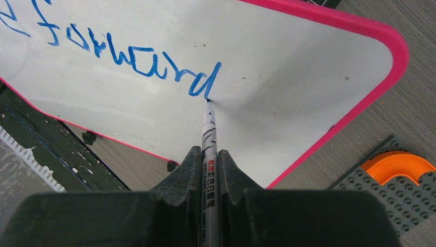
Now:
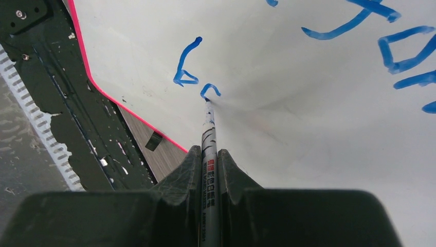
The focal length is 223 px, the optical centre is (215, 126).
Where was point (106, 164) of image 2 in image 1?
[76, 171]
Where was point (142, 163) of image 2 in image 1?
[98, 162]
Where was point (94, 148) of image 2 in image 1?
[65, 162]
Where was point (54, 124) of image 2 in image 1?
[35, 154]
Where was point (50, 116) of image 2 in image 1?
[30, 149]
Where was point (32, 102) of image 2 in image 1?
[17, 144]
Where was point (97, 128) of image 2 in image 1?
[62, 147]
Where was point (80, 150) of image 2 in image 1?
[57, 166]
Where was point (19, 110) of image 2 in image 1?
[13, 153]
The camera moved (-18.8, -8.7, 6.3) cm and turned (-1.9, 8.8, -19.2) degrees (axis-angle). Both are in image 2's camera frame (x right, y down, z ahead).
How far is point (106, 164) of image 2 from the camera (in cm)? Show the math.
In image 1: (76, 171)
Lens distortion: small
Corrected for the turn = (76, 171) rotated by (1.9, -8.8, 19.2) degrees = (17, 109)
Disparity in x = 17 − 106 = -89 px
Pixels from centre = 17 − 215 = -198 px
Depth = (focal length × move right − pixels from centre × move ahead) ÷ disparity = (223 × (-18.8) − (-198) × 6.3) ÷ (-89) = (-4192.4 − (-1247.4)) ÷ (-89) = -2945 ÷ (-89) = 33.1 cm
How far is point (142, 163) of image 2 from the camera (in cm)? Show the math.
In image 1: (98, 162)
Lens distortion: small
Corrected for the turn = (98, 162) rotated by (1.9, -8.8, 19.2) degrees = (46, 107)
Disparity in x = 46 − 142 = -96 px
Pixels from centre = 46 − 215 = -169 px
Depth = (focal length × move right − pixels from centre × move ahead) ÷ disparity = (223 × (-18.8) − (-169) × 6.3) ÷ (-96) = (-4192.4 − (-1064.7)) ÷ (-96) = -3127.7 ÷ (-96) = 32.6 cm
